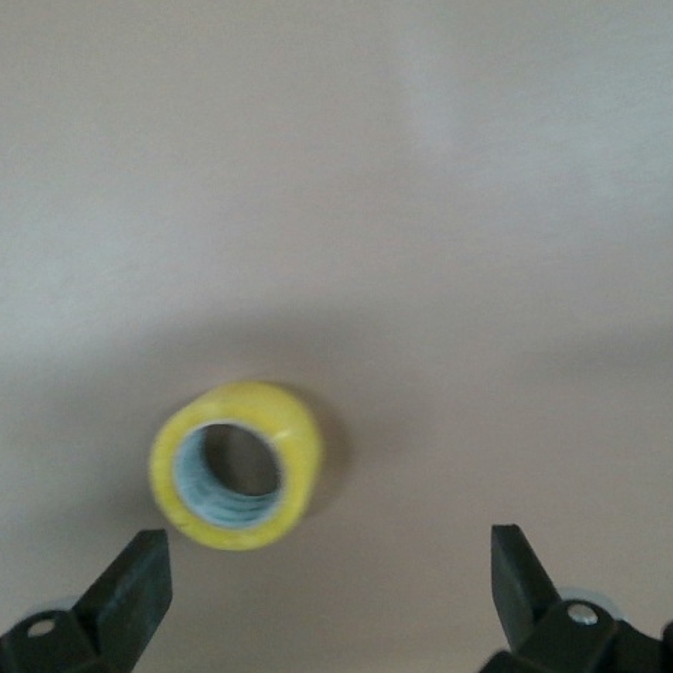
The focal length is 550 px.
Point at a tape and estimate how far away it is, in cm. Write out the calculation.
Location: (226, 518)
Opposite edges: (150, 465), (320, 465)
Apparent size = 320 − 150 = 170 px
True size ≈ 11.5 cm
Depth = focal length × true size / apparent size = 550 × 11.5 / 170 = 37.2 cm
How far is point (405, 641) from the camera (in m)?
0.428
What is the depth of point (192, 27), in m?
0.362
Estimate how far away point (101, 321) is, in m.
0.403
